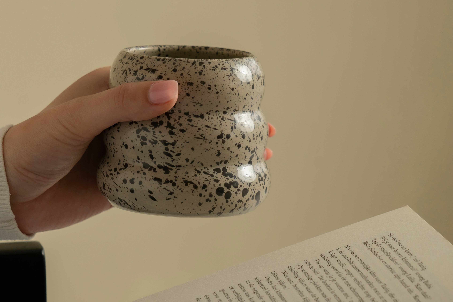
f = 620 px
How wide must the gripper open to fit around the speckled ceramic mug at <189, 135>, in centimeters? About 9.2 cm
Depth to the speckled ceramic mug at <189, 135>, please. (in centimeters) About 31.8 cm
